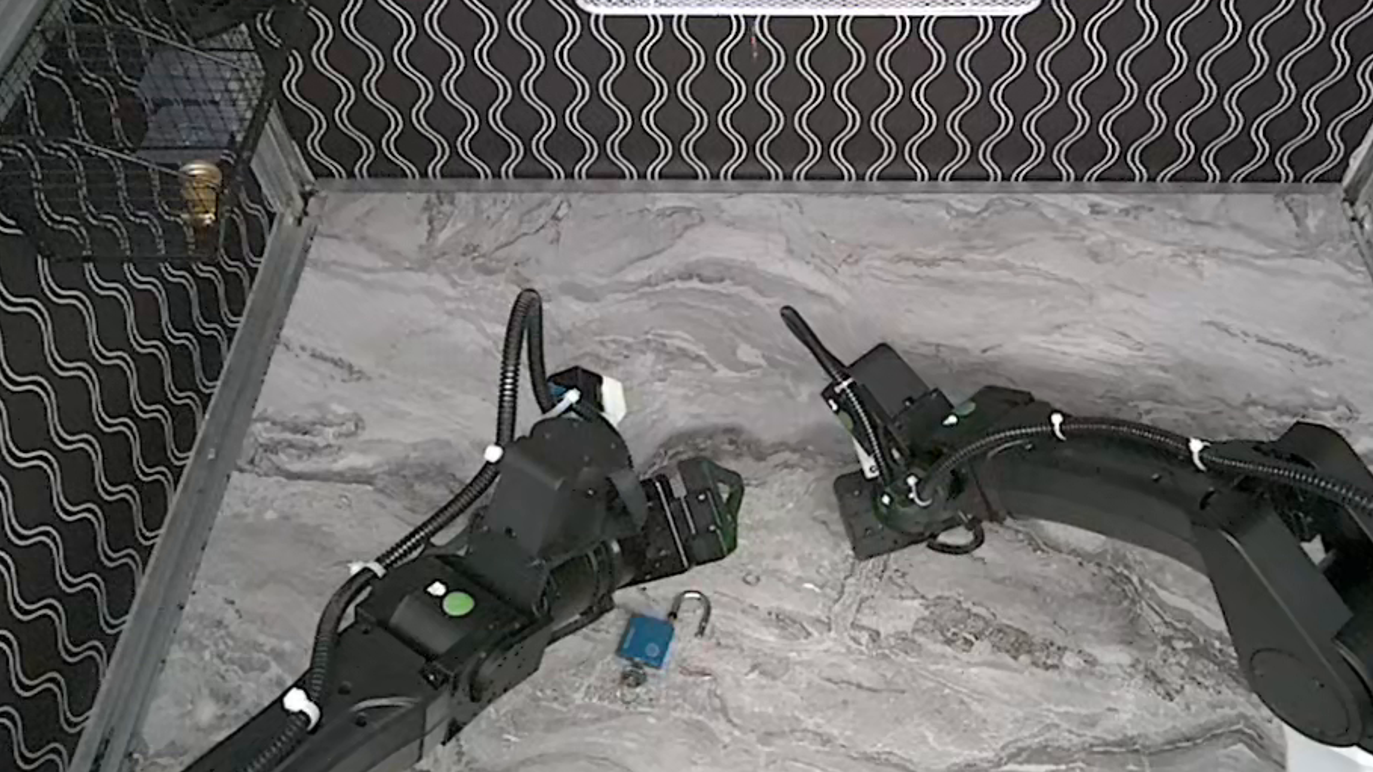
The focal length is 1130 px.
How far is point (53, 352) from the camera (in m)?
0.86
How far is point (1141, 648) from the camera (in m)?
0.91
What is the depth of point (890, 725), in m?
0.87
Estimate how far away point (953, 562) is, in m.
0.95
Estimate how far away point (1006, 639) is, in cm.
91.4
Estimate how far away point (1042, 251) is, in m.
1.17
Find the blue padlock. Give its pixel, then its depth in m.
(647, 641), 0.902 m
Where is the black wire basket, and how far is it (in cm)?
(124, 118), 94.5 cm
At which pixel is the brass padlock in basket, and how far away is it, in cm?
(203, 179), 82.6 cm
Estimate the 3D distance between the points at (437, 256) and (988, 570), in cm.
63.5
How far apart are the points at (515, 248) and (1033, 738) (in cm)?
68.6
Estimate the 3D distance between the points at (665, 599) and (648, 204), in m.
0.45
